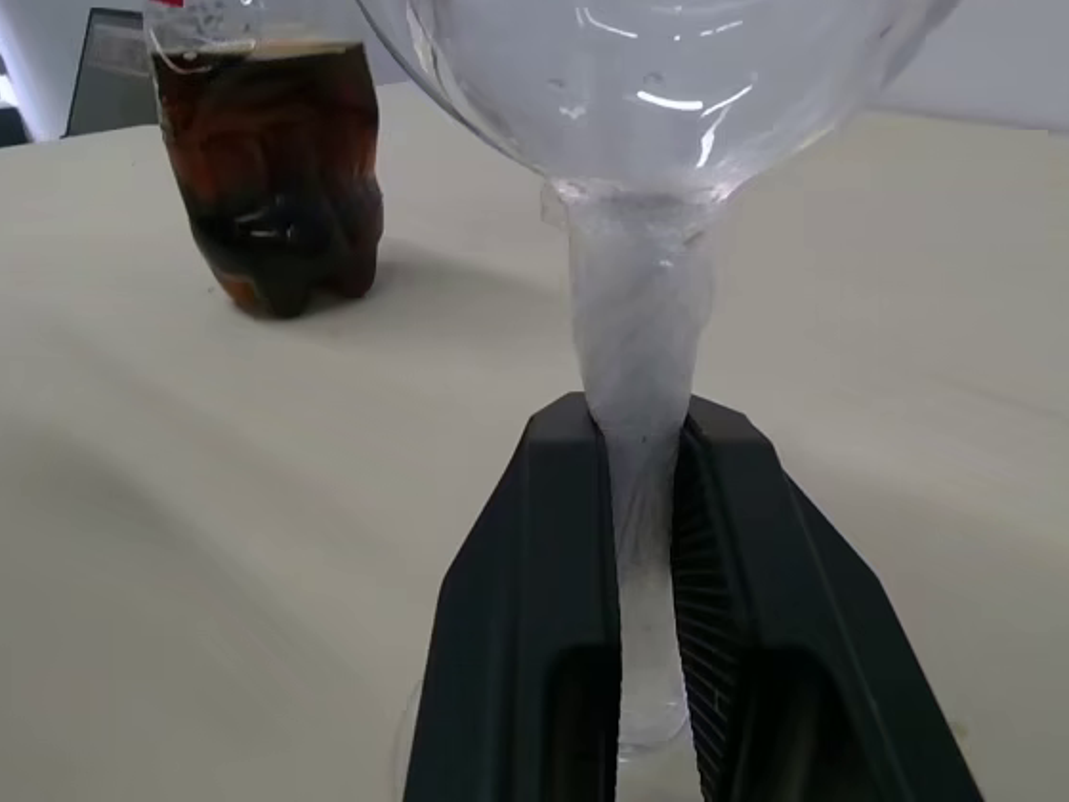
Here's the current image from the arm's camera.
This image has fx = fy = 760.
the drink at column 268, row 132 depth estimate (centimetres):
26.0
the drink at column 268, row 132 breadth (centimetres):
6.9
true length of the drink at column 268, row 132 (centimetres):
10.2
